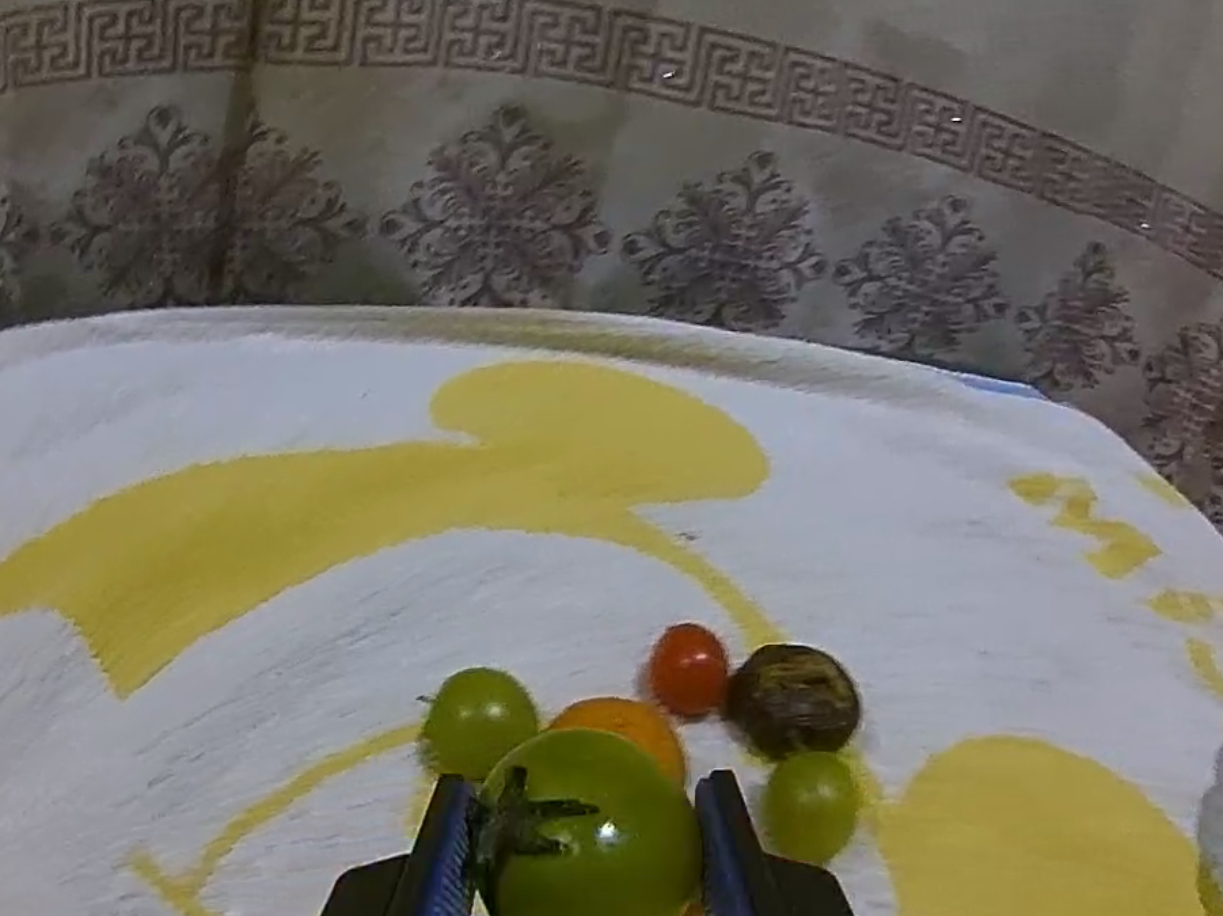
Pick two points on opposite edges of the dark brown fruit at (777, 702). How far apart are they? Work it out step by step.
True size ~ 4.1 cm
Endpoints: (723, 710), (857, 691)
Apparent size = sqrt((857 - 723)**2 + (710 - 691)**2) = 135 px
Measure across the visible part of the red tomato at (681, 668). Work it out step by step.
True size ~ 2.5 cm
Endpoints: (649, 656), (728, 686)
Apparent size = sqrt((728 - 649)**2 + (686 - 656)**2) = 85 px
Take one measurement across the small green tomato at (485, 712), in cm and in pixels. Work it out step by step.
True size ~ 3.4 cm
Endpoints: (426, 765), (519, 682)
Apparent size = sqrt((519 - 426)**2 + (765 - 682)**2) = 125 px
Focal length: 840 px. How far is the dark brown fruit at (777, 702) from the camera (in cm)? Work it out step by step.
Depth = focal length * true size / apparent size = 840 * 4.1 / 135 = 25.5 cm
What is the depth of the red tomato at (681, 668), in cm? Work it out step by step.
Depth = focal length * true size / apparent size = 840 * 2.5 / 85 = 24.7 cm
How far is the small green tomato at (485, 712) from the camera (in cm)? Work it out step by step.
Depth = focal length * true size / apparent size = 840 * 3.4 / 125 = 22.8 cm
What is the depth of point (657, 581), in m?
0.295
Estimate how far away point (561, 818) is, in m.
0.107
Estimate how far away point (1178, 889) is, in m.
0.213
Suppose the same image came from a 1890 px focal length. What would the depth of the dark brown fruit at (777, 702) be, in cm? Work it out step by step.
Depth = focal length * true size / apparent size = 1890 * 4.1 / 135 = 57.4 cm
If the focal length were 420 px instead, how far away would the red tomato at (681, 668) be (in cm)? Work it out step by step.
Depth = focal length * true size / apparent size = 420 * 2.5 / 85 = 12.4 cm
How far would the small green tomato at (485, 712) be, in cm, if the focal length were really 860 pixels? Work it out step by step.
Depth = focal length * true size / apparent size = 860 * 3.4 / 125 = 23.4 cm
